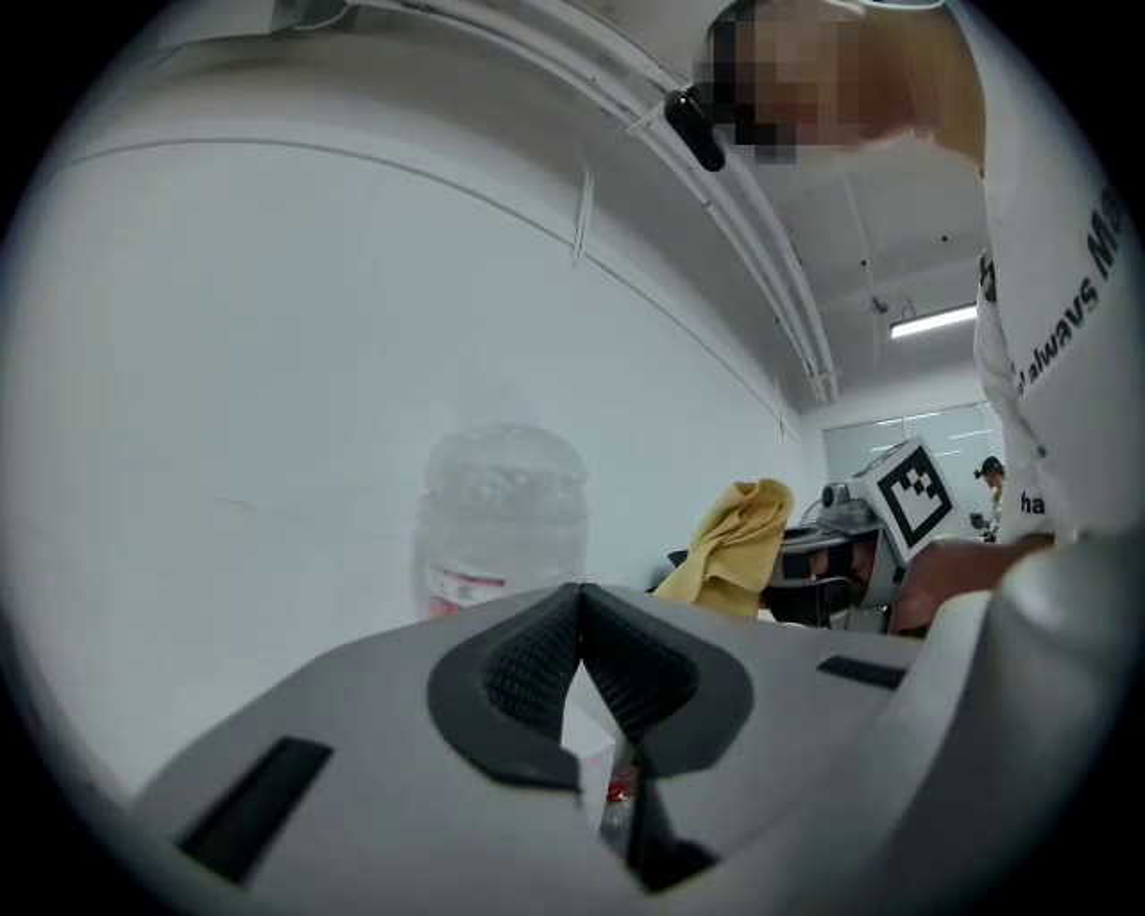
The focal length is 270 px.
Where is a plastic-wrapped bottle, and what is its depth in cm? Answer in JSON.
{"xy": [503, 523], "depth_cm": 31.5}
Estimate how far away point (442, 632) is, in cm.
6.8
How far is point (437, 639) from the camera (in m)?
0.064
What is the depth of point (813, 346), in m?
1.809
